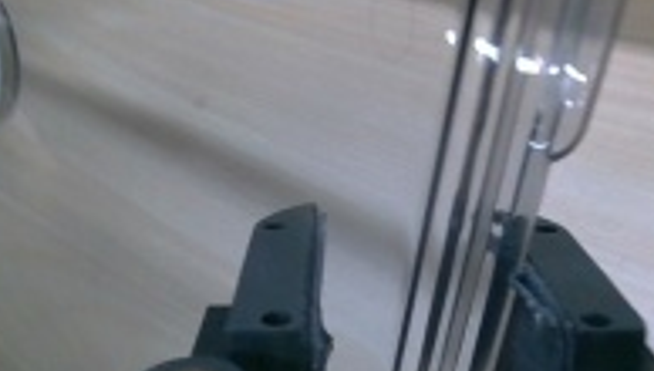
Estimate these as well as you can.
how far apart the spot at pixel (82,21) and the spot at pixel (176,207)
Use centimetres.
It comes to 13.0 centimetres.
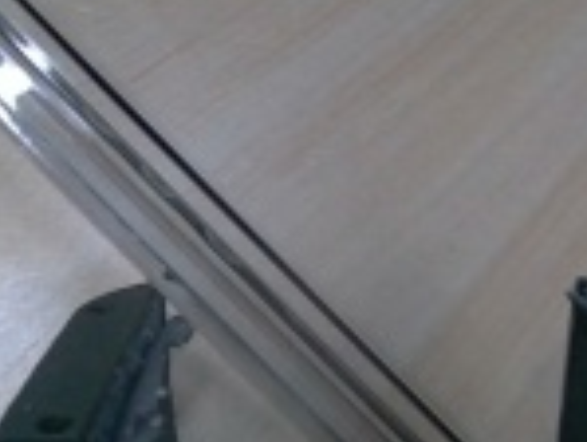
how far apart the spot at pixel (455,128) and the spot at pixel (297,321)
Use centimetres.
It comes to 4.5 centimetres.
